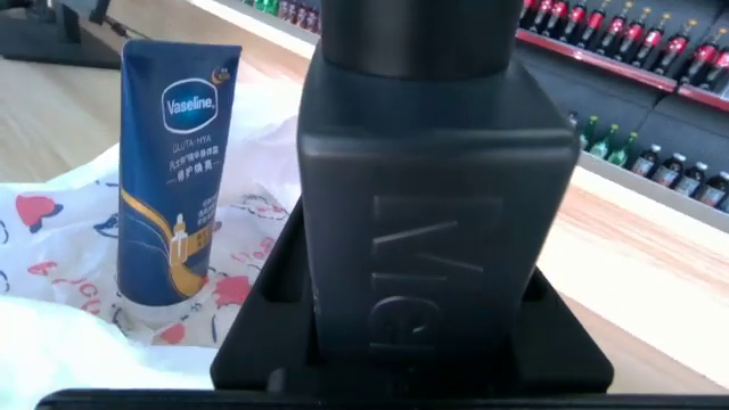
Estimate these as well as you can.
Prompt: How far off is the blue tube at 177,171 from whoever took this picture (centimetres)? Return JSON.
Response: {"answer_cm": 22}

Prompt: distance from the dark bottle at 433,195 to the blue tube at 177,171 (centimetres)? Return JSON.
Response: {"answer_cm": 20}

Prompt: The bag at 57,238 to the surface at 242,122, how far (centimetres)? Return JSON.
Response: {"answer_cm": 16}

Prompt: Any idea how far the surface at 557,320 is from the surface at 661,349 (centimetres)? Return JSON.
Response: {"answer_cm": 45}

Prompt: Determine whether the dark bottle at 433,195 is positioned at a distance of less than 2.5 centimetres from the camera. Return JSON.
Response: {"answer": false}

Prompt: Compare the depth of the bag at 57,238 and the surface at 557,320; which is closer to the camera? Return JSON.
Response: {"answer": "surface at 557,320"}

